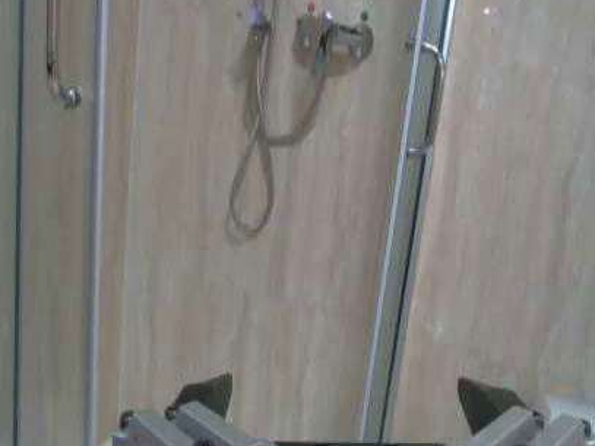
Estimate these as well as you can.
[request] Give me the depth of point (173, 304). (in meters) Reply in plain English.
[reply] The distance between the lens and point (173, 304) is 1.50 m.
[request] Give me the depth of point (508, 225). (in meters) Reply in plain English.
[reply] The distance between the lens and point (508, 225) is 1.26 m.
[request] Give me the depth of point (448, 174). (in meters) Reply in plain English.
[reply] The distance between the lens and point (448, 174) is 1.28 m.
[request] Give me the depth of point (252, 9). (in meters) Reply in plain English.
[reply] The distance between the lens and point (252, 9) is 1.25 m.
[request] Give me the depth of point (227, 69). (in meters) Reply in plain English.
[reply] The distance between the lens and point (227, 69) is 1.39 m.
